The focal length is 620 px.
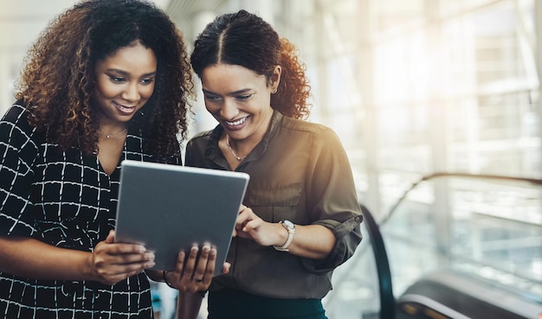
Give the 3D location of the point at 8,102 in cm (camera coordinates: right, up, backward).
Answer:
(-350, 76, -830)

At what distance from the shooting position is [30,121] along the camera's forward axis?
4.10ft

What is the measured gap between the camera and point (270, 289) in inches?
56.4

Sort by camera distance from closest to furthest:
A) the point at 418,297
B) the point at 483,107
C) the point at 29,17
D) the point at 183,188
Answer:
the point at 183,188 → the point at 418,297 → the point at 483,107 → the point at 29,17

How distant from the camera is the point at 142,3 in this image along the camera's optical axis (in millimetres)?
1369

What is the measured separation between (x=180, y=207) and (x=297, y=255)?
38cm

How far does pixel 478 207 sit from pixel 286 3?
2547 mm

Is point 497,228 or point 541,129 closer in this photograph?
point 541,129

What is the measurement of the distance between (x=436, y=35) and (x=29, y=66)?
15.7ft

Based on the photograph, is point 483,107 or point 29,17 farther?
point 29,17

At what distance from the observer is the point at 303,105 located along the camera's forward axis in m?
1.51

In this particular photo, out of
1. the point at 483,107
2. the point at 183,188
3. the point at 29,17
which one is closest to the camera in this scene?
the point at 183,188

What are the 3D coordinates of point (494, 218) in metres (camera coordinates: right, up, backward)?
(1.92, -0.50, -5.35)

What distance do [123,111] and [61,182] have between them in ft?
0.64

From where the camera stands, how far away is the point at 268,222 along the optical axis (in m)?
1.40

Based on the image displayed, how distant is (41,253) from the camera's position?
48.8 inches

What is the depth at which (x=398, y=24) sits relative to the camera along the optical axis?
6445 millimetres

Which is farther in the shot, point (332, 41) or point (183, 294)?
point (332, 41)

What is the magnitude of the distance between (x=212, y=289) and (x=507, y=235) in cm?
452

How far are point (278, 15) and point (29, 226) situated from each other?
263 centimetres

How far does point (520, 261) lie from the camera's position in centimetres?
518

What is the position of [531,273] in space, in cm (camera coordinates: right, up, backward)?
(209, -92, -502)

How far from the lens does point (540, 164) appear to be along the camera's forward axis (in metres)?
4.53
